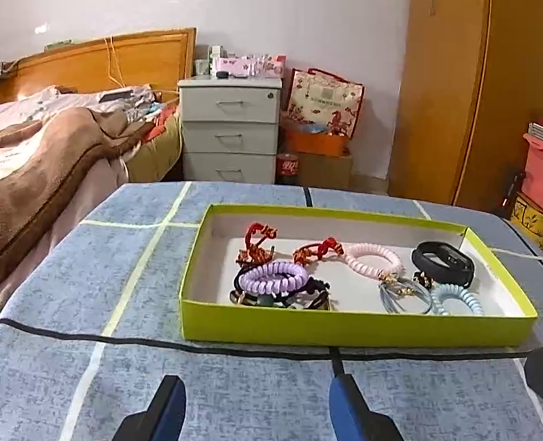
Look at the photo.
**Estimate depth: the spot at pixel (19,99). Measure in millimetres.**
Looks like 1614 mm.

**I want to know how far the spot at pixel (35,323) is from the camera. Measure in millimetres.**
Its depth is about 211 mm.

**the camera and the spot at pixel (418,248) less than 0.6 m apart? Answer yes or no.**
yes

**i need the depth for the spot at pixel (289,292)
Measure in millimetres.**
Depth: 248 mm.

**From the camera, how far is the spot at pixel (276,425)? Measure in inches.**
The camera is 6.5 in from the spot at pixel (276,425).

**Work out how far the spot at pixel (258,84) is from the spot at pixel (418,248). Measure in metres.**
Approximately 1.122 m.

